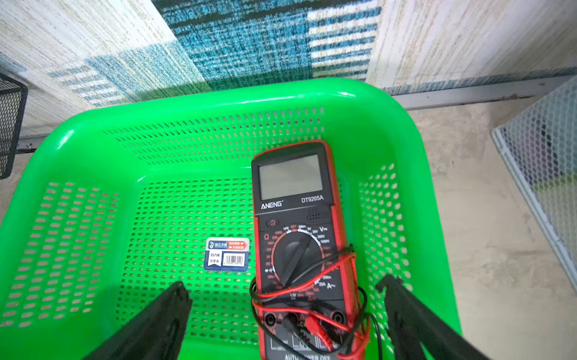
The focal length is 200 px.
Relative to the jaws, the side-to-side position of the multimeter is 12 mm right.
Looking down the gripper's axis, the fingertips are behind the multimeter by 89 mm.
